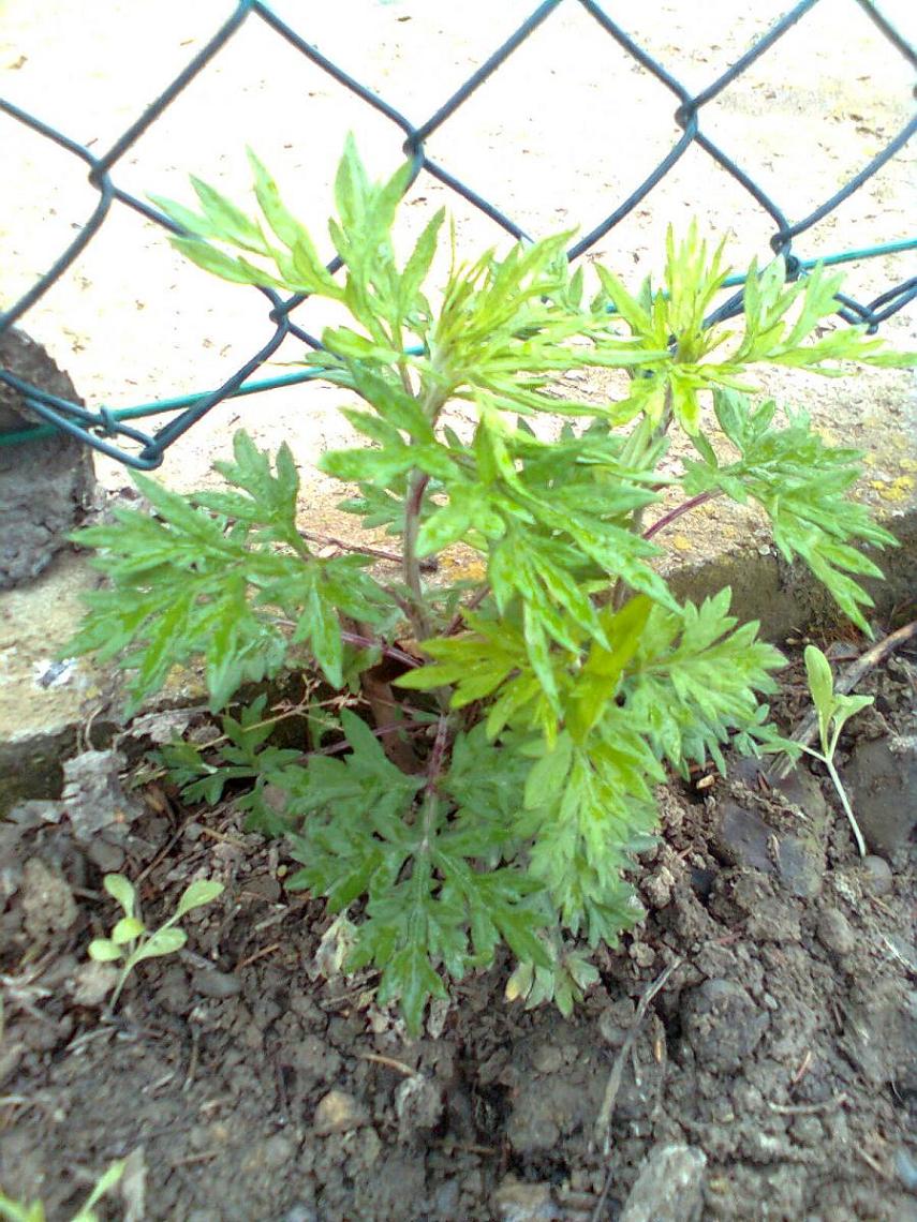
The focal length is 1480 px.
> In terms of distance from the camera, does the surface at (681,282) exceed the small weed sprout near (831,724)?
No.
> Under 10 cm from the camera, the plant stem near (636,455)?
No.
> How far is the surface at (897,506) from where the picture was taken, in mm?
435 mm.
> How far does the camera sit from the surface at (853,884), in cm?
37.9 cm.
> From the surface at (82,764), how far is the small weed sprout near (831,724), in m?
0.197 m.
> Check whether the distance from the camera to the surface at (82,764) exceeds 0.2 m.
Yes.
